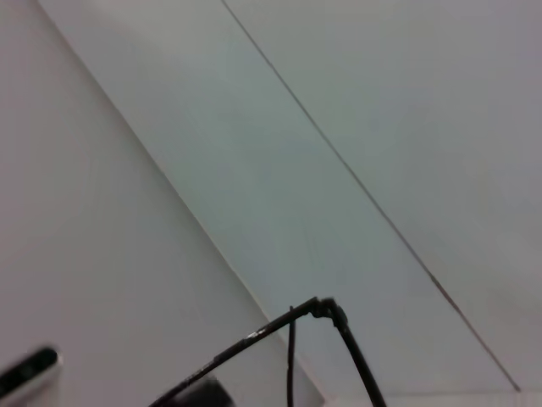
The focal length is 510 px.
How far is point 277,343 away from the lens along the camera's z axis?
2.768 feet

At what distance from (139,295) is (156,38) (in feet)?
1.22

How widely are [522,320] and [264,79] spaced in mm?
360

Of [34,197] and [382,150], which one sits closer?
[382,150]

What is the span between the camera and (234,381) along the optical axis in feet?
2.62

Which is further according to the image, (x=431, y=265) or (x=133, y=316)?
(x=133, y=316)

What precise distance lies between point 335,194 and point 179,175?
34.1 centimetres

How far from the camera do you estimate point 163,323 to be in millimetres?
779

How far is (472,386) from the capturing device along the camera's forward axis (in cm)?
56.6

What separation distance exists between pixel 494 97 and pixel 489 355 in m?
0.27

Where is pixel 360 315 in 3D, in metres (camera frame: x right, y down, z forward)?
(0.107, 0.143, 0.661)

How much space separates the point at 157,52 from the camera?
27.28 inches

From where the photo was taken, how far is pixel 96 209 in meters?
0.79

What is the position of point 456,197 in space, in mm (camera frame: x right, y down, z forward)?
(163, -6, 470)

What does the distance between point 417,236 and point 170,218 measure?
1.439 ft

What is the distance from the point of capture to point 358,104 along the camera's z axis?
501 mm

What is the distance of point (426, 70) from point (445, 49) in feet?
0.08

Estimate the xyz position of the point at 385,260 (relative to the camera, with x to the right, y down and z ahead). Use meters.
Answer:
(0.122, 0.063, 0.575)

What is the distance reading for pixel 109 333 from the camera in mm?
745

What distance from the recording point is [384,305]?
614 mm
